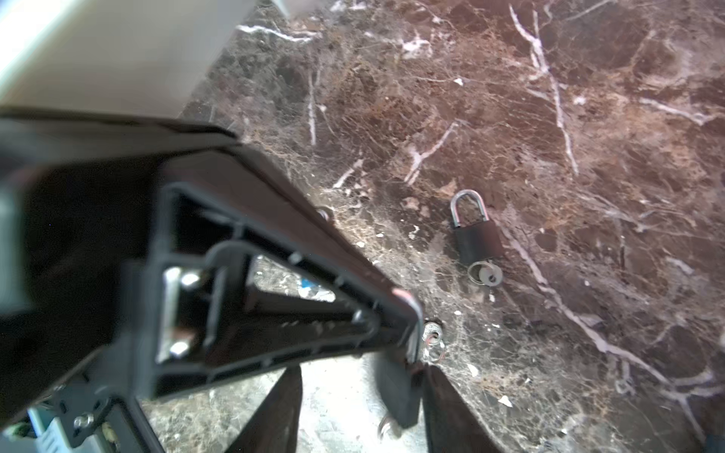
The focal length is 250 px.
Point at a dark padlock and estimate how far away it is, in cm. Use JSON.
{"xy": [477, 238], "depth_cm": 20.3}
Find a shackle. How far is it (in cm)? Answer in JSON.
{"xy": [469, 192], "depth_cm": 21.7}
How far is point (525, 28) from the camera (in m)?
0.24
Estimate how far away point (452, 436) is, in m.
0.06
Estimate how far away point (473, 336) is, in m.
0.20
